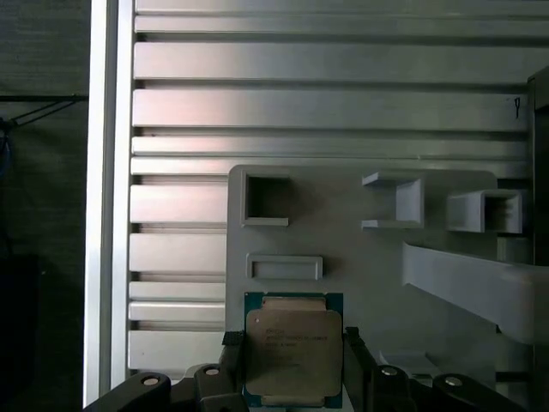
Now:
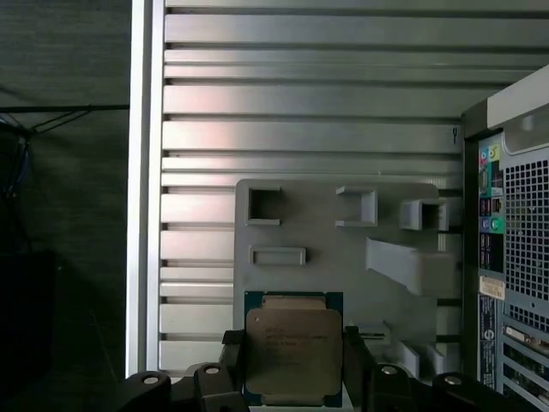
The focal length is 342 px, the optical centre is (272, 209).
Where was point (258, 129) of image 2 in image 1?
[259, 99]
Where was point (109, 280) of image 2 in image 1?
hidden
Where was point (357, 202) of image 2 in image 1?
[390, 196]
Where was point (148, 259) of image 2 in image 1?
[113, 271]
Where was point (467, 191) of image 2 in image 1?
[538, 181]
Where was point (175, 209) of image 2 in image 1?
[149, 205]
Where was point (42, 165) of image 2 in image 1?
[25, 161]
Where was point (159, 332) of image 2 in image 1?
[128, 368]
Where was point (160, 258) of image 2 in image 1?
[129, 270]
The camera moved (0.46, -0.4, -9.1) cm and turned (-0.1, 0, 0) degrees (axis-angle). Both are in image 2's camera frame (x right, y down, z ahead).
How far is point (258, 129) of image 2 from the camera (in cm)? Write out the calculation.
Same point in image 1: (259, 99)
Lens distortion: small
With the camera's turn undone = (259, 99) rotated by (0.1, 0, 0) degrees = (259, 98)
Disparity in y = 98 - 129 = -31 px
Pixels from centre = 98 - 209 = -111 px
Depth = (focal length * move down - pixels from centre * move ahead) / disparity = (342 * (-0.4) - (-111) * (-9.1)) / (-31) = (-136.8 - 1010.1) / (-31) = -1146.9 / (-31) = 37.0 cm
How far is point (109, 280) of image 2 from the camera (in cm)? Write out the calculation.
Same point in image 1: hidden, so can't triangulate
Depth ≈ 121.5 cm
